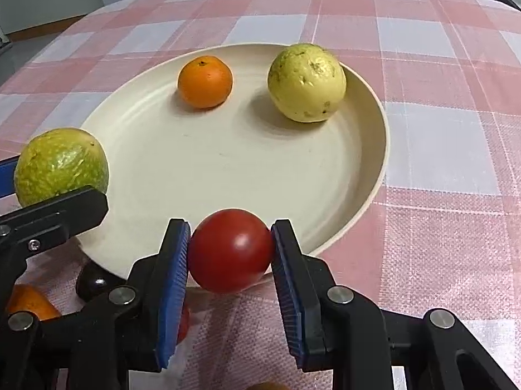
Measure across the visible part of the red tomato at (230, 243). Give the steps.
Real size ≈ 3.0 cm
Edge pixels: (230, 208), (230, 293)
Size in pixels = 293 - 208 = 85 px
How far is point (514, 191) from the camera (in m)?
0.148
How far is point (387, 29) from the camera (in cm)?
29.7
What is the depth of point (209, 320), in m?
0.144
